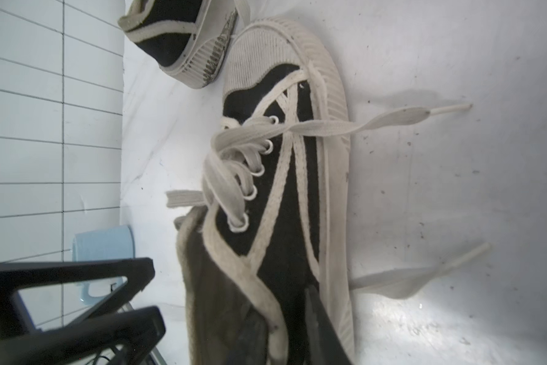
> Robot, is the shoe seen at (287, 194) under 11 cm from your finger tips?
Yes
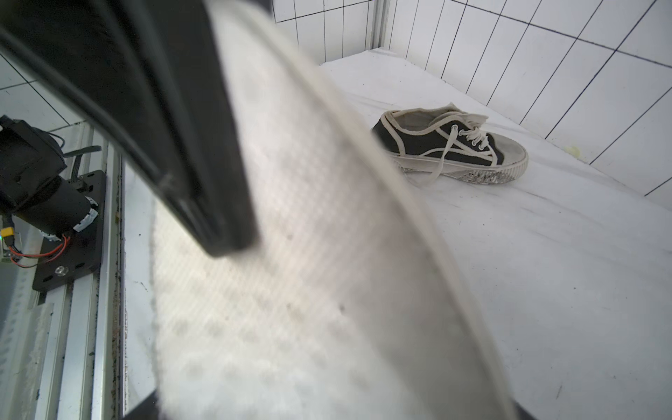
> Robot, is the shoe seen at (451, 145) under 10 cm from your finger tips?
No
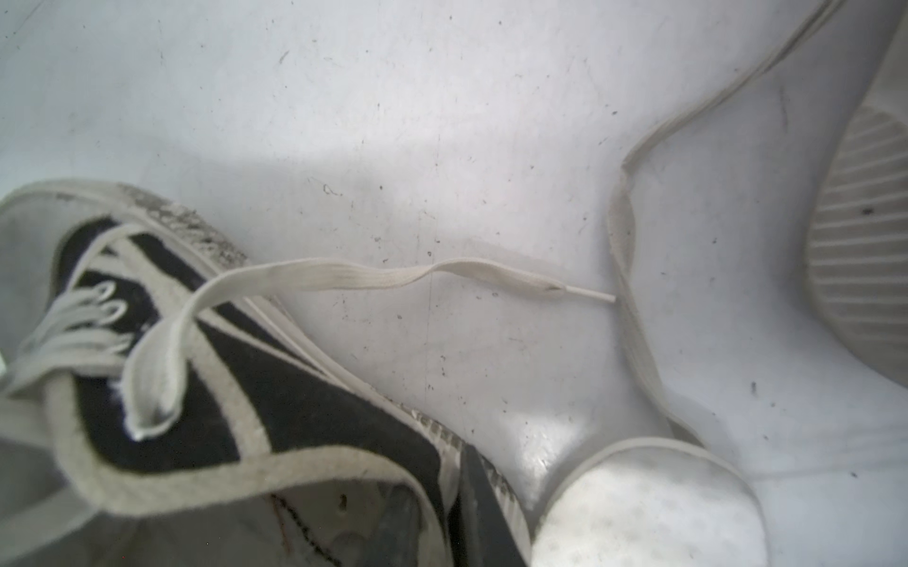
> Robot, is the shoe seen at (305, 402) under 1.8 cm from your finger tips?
No
